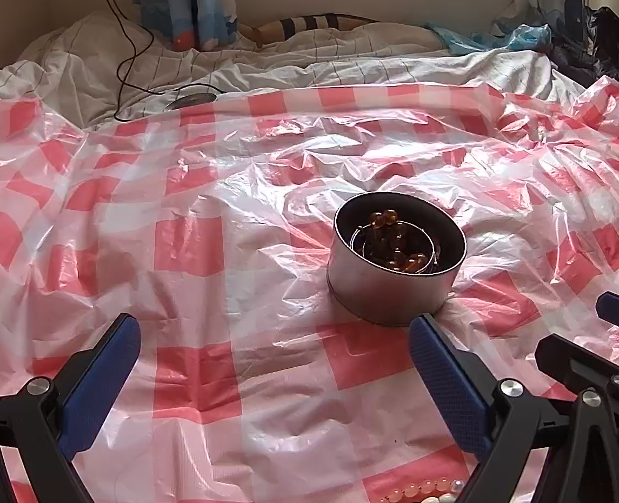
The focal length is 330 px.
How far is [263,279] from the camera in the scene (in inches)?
9.52

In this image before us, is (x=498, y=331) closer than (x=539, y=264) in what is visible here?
Yes

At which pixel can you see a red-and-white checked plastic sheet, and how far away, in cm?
(220, 207), 27.7 cm

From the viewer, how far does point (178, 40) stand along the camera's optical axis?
658mm

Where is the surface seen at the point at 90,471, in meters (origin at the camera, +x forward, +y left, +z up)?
(0.120, 0.111, -0.123)

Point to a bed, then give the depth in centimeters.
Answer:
[178, 66], 62.9 centimeters

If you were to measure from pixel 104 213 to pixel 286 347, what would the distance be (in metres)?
0.212

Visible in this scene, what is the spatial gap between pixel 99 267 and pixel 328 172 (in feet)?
0.824

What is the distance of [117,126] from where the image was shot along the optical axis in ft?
1.516

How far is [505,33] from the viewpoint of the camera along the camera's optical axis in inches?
36.06

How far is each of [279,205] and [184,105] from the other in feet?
1.190

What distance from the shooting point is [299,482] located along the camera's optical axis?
0.142 m

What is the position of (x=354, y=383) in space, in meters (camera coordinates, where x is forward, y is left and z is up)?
(0.183, -0.027, -0.076)

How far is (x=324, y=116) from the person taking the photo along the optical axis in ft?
1.444

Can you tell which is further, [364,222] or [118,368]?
[364,222]

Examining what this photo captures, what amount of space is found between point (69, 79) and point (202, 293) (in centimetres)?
56.9

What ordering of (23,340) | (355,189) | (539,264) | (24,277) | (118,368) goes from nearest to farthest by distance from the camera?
(118,368) < (23,340) < (24,277) < (539,264) < (355,189)

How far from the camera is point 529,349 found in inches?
7.61

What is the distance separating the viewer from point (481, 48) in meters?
0.842
